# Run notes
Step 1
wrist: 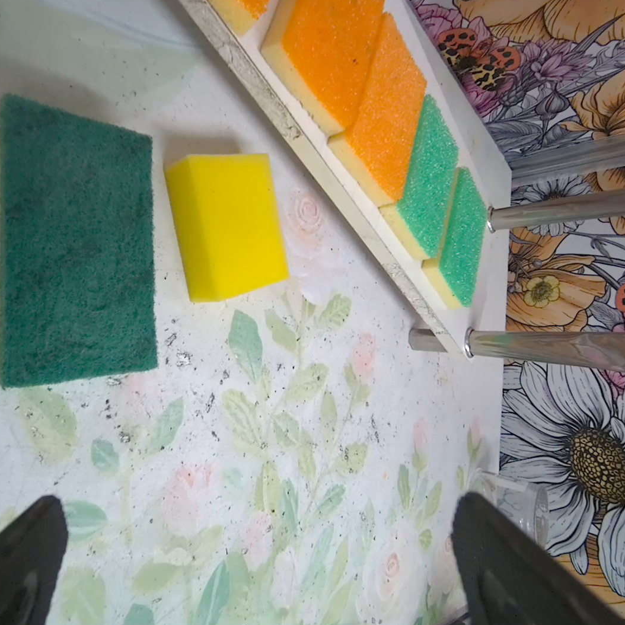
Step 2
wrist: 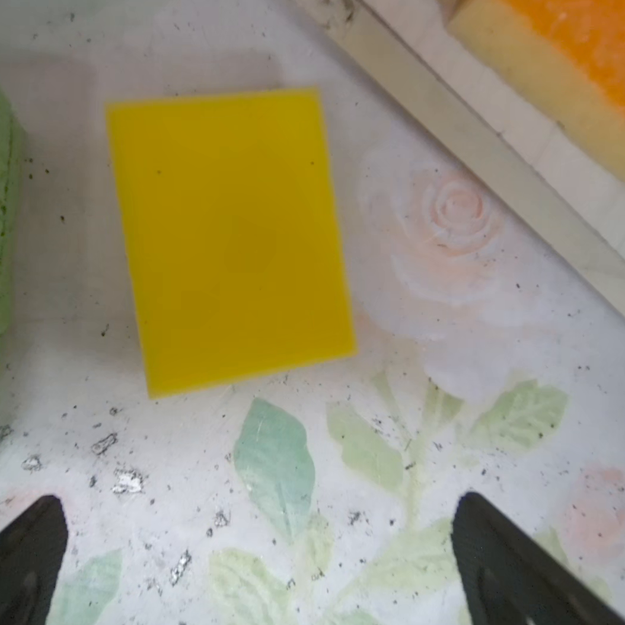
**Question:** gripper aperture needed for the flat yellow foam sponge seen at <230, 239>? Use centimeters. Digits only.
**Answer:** 6.8

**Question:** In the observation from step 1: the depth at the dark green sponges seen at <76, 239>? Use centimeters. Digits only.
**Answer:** 18.2

